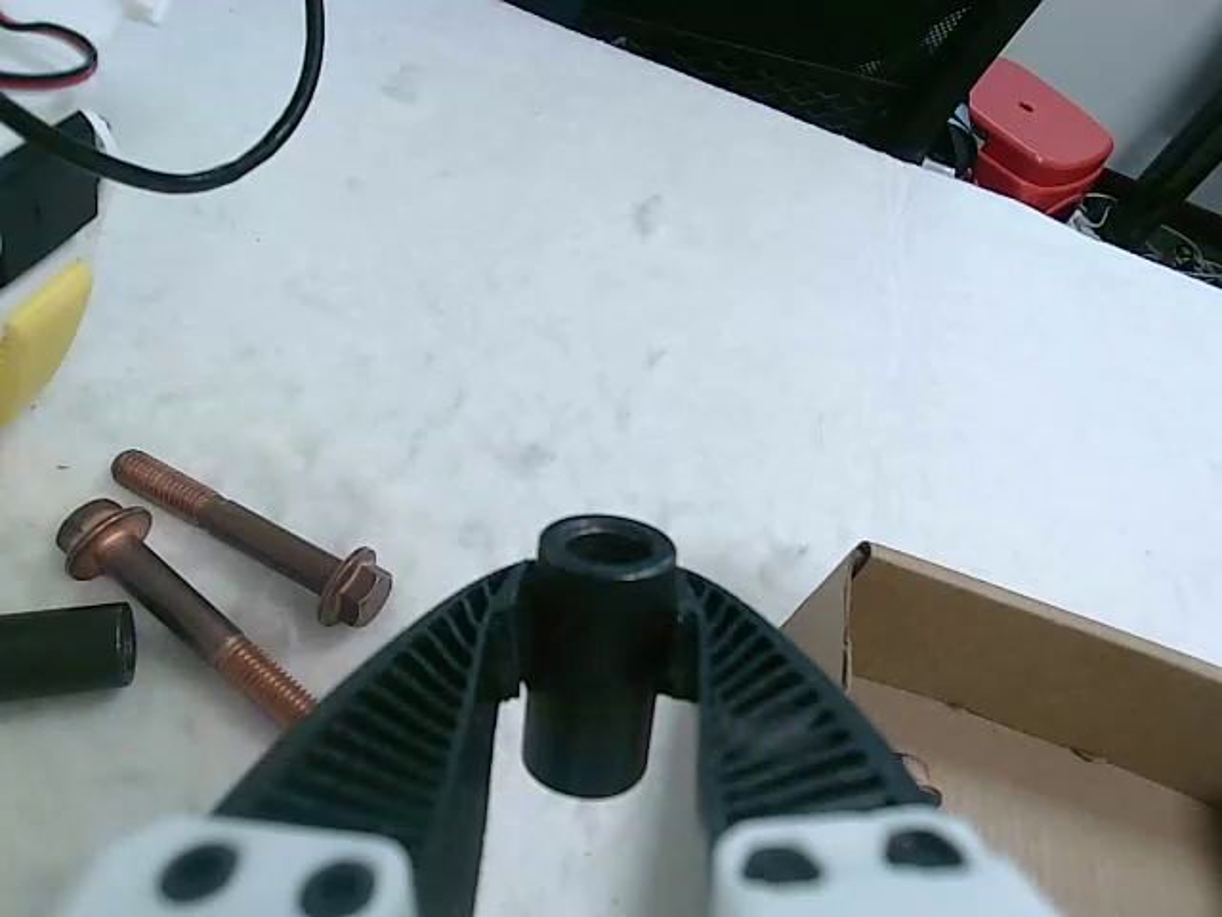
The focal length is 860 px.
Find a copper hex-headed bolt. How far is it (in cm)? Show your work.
Position in the image: (104, 533)
Edge pixels: (70, 516), (274, 661)
Apparent size = sqrt((274 - 70)^2 + (661 - 516)^2) = 250 px
True size ≈ 5.8 cm
Distance = focal length * true size / apparent size = 860 * 5.8 / 250 = 20.0 cm
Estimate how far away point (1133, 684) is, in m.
0.232
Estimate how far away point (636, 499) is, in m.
0.270
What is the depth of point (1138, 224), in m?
1.927
